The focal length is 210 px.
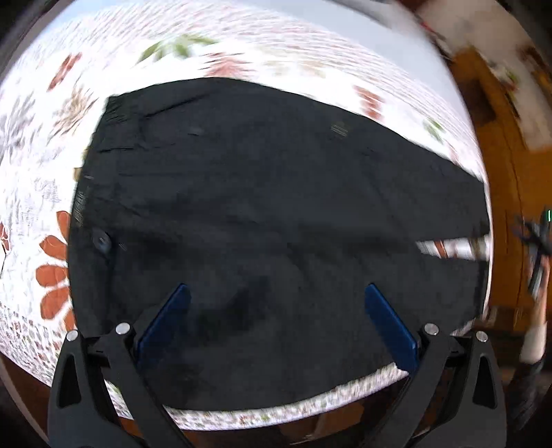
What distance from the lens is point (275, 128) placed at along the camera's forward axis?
240 mm

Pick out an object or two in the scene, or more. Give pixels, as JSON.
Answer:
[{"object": "floral bedspread", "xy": [241, 41]}]

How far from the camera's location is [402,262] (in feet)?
0.930

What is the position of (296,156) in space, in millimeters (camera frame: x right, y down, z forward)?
(22, -83, 239)

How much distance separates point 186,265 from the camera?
183 millimetres

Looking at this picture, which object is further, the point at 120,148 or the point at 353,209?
the point at 353,209

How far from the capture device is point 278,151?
0.232m

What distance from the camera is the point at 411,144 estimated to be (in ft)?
1.122

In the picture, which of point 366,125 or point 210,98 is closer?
point 210,98

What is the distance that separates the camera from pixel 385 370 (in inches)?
11.52

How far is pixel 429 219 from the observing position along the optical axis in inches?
12.64

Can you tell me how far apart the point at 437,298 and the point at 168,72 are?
602mm

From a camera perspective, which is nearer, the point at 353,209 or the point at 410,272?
the point at 353,209

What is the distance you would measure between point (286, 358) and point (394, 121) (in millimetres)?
451

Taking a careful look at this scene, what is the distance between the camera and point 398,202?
29.3 cm

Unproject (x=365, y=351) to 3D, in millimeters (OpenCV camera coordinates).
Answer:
(123, 171, 241)

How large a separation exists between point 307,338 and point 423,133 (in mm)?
484

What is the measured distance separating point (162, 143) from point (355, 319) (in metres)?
0.303
